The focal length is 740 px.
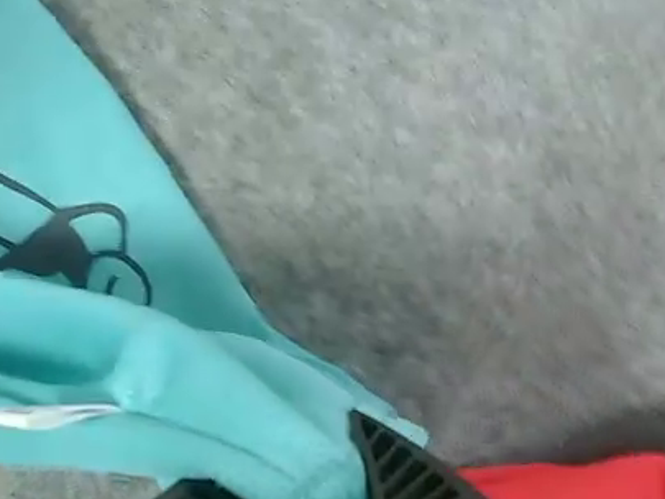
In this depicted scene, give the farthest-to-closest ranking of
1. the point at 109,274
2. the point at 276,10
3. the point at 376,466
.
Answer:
the point at 276,10
the point at 109,274
the point at 376,466

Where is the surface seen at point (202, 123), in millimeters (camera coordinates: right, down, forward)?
(-50, -49, 300)

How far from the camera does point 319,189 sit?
309mm

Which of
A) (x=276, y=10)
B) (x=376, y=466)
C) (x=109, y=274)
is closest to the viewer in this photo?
(x=376, y=466)

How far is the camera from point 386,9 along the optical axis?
32.1 cm

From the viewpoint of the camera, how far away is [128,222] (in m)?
0.280

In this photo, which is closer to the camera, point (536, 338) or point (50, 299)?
point (50, 299)

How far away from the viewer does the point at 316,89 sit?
31.1 cm

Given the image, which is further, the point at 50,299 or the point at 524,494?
the point at 524,494

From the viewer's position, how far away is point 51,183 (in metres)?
0.278

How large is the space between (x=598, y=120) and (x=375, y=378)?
0.522ft

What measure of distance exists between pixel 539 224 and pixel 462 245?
0.039 m

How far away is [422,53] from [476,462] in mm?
180

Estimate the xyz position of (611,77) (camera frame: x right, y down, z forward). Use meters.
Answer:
(0.130, -0.080, 0.345)

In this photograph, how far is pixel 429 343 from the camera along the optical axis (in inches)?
12.42

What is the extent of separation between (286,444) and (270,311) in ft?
0.625

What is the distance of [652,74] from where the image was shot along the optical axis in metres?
0.350

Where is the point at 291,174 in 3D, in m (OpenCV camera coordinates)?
(-0.017, -0.030, 0.306)

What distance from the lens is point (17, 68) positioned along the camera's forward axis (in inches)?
10.94

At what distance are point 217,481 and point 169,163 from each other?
20.3 cm

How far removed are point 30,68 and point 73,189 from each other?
4.5cm

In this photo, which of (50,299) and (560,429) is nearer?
(50,299)

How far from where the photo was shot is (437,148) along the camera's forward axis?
322 mm
